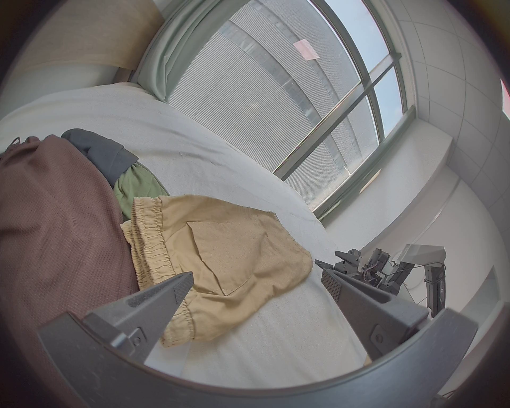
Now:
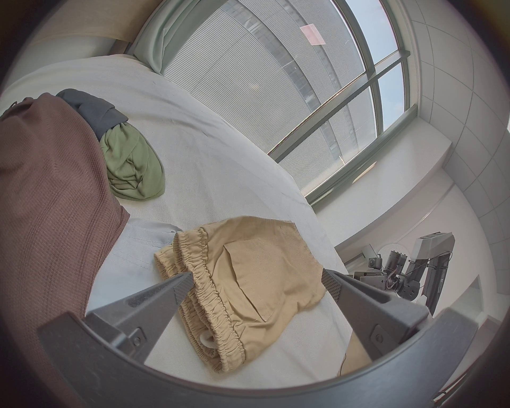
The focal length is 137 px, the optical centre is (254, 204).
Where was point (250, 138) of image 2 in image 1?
[255, 158]
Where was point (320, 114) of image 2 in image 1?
[322, 128]
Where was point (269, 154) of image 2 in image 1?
[275, 172]
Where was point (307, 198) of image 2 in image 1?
[314, 212]
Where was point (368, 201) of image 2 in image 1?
[377, 209]
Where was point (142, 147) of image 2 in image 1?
[155, 191]
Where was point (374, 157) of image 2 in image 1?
[378, 164]
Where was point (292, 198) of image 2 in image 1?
[300, 216]
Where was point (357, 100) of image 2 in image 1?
[356, 110]
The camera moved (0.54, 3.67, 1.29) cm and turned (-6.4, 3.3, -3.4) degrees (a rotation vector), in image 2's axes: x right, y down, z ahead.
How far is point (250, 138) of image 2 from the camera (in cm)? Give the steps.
In image 1: (255, 158)
Lens distortion: small
With the camera's turn undone = (255, 158) rotated by (6.4, -3.3, 3.4) degrees = (250, 140)
Shift in y = 140 − 138 = 2 px, too small to triangulate
Estimated depth ≈ 130.9 cm
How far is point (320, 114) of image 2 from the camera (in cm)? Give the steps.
In image 1: (322, 128)
Lens distortion: too large to triangulate
Estimated depth ≈ 119.8 cm
